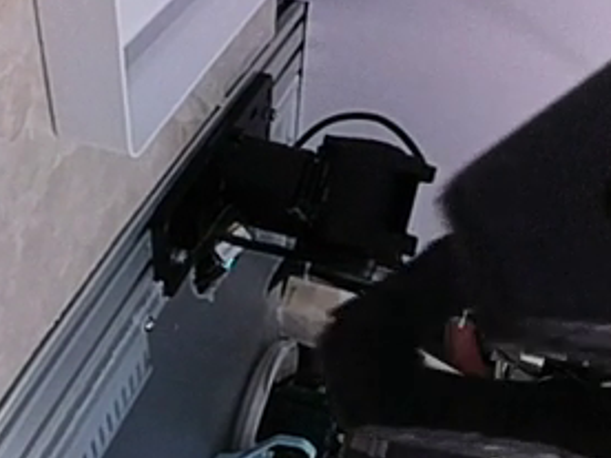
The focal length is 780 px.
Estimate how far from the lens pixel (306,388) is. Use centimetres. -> About 92.4 centimetres.
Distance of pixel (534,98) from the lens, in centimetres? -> Maybe 68.5 centimetres.
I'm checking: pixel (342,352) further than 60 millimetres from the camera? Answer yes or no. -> Yes
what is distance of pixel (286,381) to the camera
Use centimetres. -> Roughly 92.2 centimetres.
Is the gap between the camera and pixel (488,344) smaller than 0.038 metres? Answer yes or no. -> No
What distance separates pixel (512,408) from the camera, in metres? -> Its depth is about 0.097 metres.
